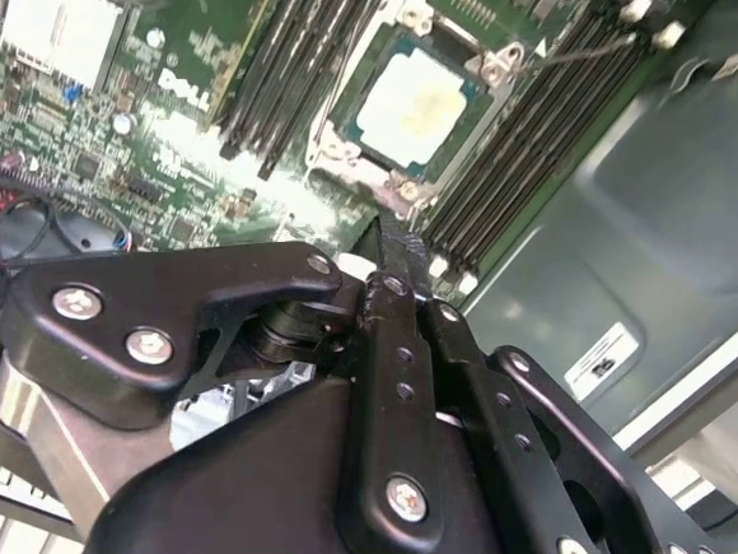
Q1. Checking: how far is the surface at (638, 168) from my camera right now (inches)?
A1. 9.2 inches.

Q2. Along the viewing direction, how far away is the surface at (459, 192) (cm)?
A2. 27.3 centimetres.

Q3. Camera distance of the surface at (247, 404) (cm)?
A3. 26.0 centimetres.

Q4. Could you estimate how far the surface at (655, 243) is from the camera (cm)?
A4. 19.8 centimetres.

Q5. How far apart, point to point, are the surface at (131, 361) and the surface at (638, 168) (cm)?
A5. 23.6 centimetres.

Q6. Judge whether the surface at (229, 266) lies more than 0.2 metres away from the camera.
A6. No.

